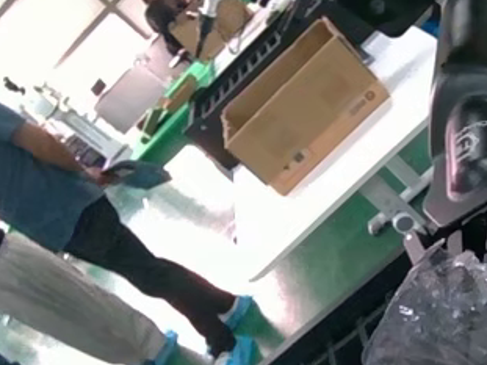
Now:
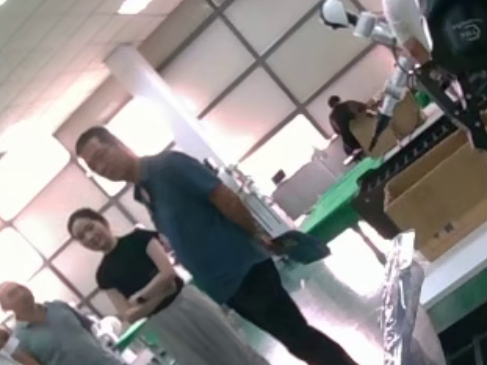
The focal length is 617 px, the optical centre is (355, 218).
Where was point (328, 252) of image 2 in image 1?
[168, 177]
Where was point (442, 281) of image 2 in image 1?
[302, 219]
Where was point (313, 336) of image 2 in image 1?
[166, 270]
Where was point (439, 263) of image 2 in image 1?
[293, 197]
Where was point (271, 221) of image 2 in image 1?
[99, 138]
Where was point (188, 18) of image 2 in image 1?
out of view
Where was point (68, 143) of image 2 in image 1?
out of view
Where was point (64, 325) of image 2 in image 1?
out of view
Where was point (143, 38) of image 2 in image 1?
out of view
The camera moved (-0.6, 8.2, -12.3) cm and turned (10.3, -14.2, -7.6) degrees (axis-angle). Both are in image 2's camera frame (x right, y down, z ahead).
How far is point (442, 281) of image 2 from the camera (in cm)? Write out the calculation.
In image 1: (302, 219)
Lens distortion: small
With the camera's turn undone = (302, 219) rotated by (-10.3, 14.2, 7.6) degrees = (449, 335)
Parallax in y = 335 − 281 = 54 px
Pixels from centre = 335 − 218 = 117 px
Depth = (focal length × move down − pixels from centre × move ahead) ÷ parallax = (617 × 8.2 − 117 × (-12.3)) ÷ 54 = (5059.4 − (-1439.1)) ÷ 54 = 6498.5 ÷ 54 = 120.3 cm
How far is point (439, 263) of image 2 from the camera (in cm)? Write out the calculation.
In image 1: (293, 197)
Lens distortion: small
With the camera's turn undone = (293, 197) rotated by (-10.3, 14.2, 7.6) degrees = (443, 311)
Parallax in y = 311 − 263 = 48 px
Pixels from centre = 311 − 218 = 93 px
Depth = (focal length × move down − pixels from centre × move ahead) ÷ parallax = (617 × 8.2 − 93 × (-12.3)) ÷ 48 = (5059.4 − (-1143.9)) ÷ 48 = 6203.3 ÷ 48 = 129.2 cm
